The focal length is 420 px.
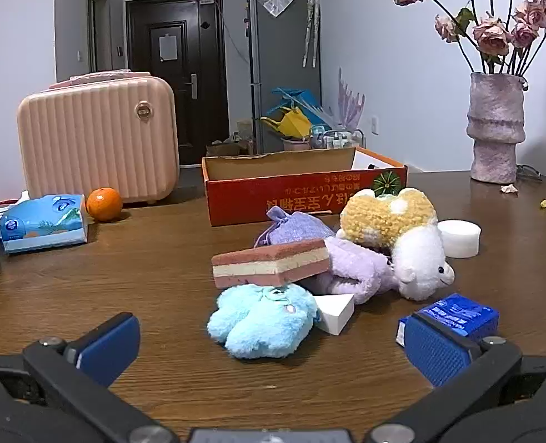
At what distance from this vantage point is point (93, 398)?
6.9 centimetres

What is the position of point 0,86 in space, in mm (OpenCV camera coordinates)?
(-1968, -965, 2413)

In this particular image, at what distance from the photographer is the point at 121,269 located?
48.2 centimetres

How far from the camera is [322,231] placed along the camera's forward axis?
1.551 feet

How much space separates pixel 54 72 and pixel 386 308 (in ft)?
9.417

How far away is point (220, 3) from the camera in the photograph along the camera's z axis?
14.437 feet

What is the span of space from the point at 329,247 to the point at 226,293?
0.376 ft

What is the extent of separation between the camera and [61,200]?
1.901ft

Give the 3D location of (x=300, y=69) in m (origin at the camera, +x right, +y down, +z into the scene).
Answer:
(0.216, -1.202, 3.141)

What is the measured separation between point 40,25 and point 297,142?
2.043 metres

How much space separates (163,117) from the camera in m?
0.699

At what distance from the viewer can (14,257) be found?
0.520 m

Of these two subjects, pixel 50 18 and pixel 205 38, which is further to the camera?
pixel 205 38

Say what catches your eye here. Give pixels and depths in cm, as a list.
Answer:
- light-blue plush [259, 320]: 31.5 cm
- white-and-yellow plush [403, 240]: 39.6 cm
- white wedge [336, 312]: 34.0 cm
- table [143, 270]: 48.0 cm
- purple plush [356, 270]: 37.0 cm
- pink-and-cream layered sponge [269, 267]: 35.2 cm

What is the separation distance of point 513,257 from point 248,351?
36.3 centimetres

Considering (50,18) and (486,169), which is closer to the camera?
(486,169)

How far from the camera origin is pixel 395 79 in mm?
1789

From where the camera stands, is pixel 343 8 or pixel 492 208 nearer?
pixel 492 208
